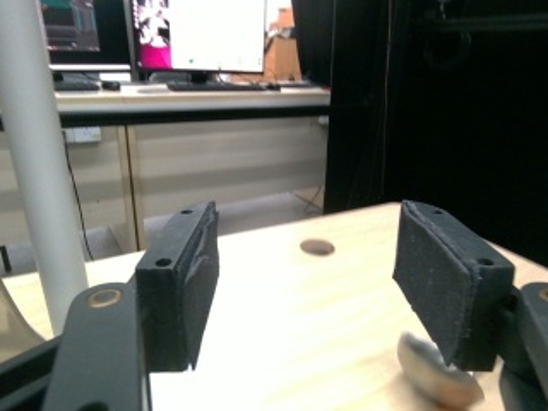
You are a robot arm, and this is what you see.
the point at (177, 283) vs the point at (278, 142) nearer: The point at (177, 283).
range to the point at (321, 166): 1.92 meters.
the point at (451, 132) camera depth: 1.31 meters.
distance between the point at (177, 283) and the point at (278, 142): 1.70 meters.
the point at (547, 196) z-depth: 1.06 meters.
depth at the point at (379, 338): 0.36 meters.
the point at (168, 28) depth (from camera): 1.56 meters.
